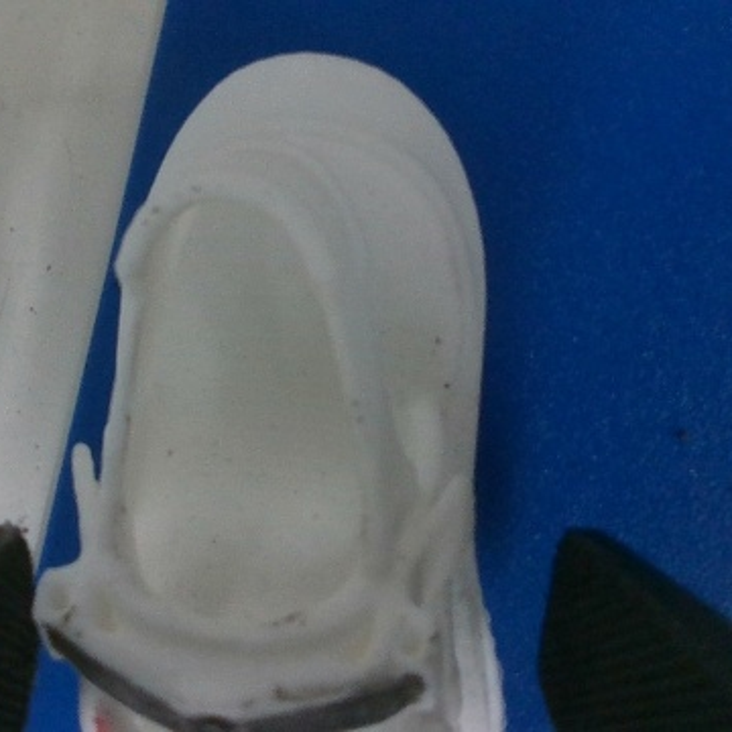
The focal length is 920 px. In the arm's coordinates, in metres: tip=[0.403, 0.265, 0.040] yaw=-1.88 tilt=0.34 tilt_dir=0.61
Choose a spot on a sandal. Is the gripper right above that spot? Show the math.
Sandal: pixel (283, 407)
Spot straight below the gripper: (302, 573)
Gap right in the picture ≈ -0.004 m
Gap up in the picture ≈ 0.023 m
Picture right, in the arm's axes = (cos(yaw), sin(yaw)) = (cos(-1.88), sin(-1.88)) = (-0.304, -0.953)
Picture up, in the arm's axes = (-sin(yaw), cos(yaw)) = (0.953, -0.304)
Move = gap right × picture right + gap up × picture up = -0.004 × (-0.304, -0.953) + 0.023 × (0.953, -0.304) = (0.023, -0.003) m
Target = tip + move = (0.403, 0.265) + (0.023, -0.003) = (0.426, 0.262) m
Length of the move = √(0.023² + (-0.003)²) = 0.023 m
Lined up (within 0.02 m)? 0.023 ≥ 0.02, so no
